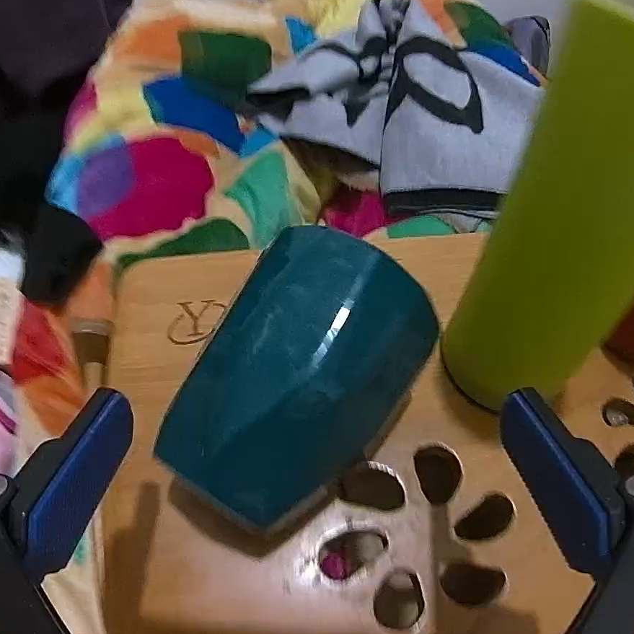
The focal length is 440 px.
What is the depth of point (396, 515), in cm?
14.5
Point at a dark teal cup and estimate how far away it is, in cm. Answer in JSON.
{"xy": [326, 335], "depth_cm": 12.1}
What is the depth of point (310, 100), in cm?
42.7
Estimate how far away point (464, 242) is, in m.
0.256
